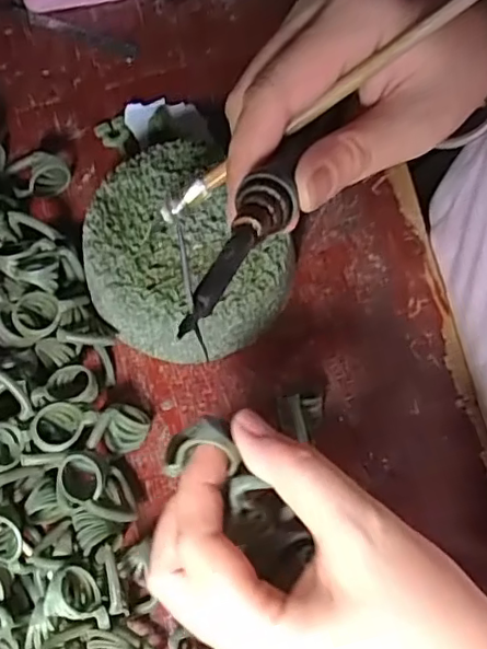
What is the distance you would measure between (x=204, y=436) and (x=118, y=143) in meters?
0.23

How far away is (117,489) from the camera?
29.6cm

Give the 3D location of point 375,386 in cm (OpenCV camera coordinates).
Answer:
(6.8, 3.5, 33.6)

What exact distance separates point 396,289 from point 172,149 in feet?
0.47

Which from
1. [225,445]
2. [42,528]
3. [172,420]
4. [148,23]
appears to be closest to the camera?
[225,445]

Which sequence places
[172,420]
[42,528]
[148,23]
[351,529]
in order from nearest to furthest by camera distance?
[351,529], [42,528], [172,420], [148,23]

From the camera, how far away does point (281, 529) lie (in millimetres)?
235

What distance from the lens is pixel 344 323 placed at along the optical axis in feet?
1.15

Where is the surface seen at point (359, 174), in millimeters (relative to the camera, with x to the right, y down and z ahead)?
(42, -54, 257)

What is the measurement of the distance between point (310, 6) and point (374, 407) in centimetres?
18.1

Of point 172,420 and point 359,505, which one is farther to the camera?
point 172,420

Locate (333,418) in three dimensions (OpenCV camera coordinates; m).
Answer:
(0.046, 0.050, 0.329)

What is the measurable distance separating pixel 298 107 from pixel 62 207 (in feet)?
0.58

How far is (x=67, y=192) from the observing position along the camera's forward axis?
1.241 ft

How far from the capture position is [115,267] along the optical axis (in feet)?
1.02

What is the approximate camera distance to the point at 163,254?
31.4 cm

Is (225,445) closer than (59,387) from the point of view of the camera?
Yes

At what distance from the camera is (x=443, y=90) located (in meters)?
0.26

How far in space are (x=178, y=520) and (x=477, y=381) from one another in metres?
0.18

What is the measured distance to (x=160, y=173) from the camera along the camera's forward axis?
0.33 meters

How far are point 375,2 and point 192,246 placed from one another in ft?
0.40

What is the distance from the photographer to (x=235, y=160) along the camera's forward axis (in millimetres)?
256
